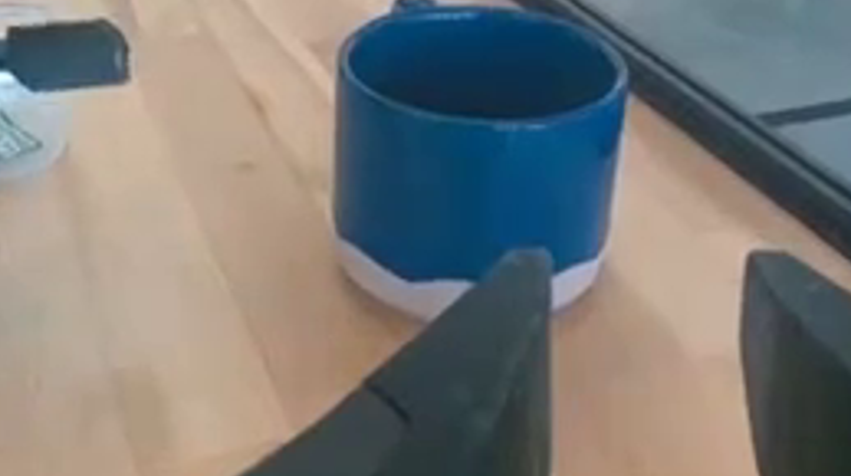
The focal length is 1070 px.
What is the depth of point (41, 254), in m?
0.385
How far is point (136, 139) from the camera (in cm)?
46.4
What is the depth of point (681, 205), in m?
0.455
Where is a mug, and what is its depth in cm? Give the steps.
Location: (478, 159)
Edges: (334, 141), (617, 183)
Span in the image = sqrt((617 - 334)**2 + (183 - 141)**2) = 286 px
Real span ~ 9.6 cm
Depth = focal length * real span / span in the image = 1070 * 9.6 / 286 = 35.9 cm
